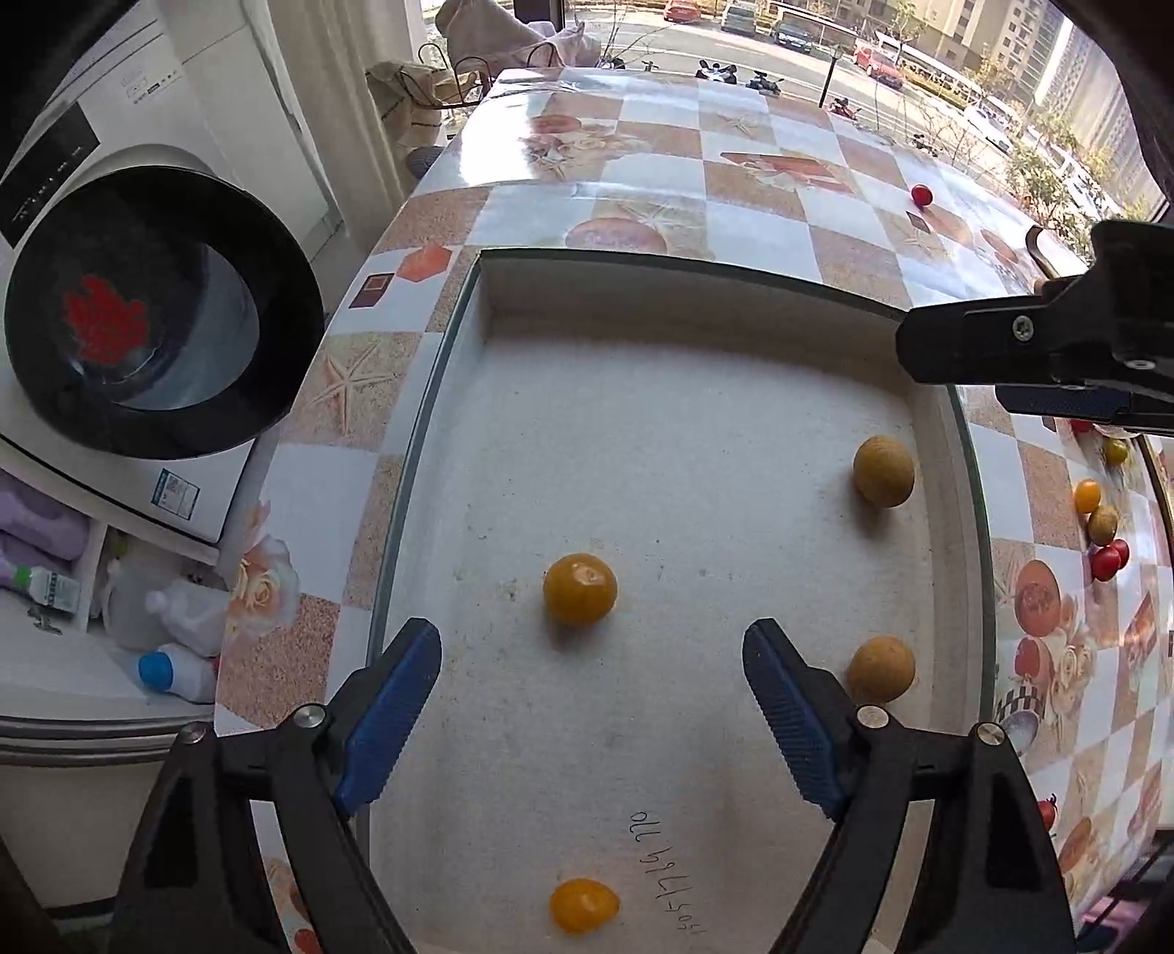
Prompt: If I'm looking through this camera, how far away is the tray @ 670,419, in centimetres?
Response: Its depth is about 17 centimetres.

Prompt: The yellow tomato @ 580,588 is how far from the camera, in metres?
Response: I'd say 0.13 metres.

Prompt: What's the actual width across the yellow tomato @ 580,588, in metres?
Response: Looks like 0.02 metres.

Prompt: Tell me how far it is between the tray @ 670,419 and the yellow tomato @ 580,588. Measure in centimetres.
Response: Looks like 8 centimetres.

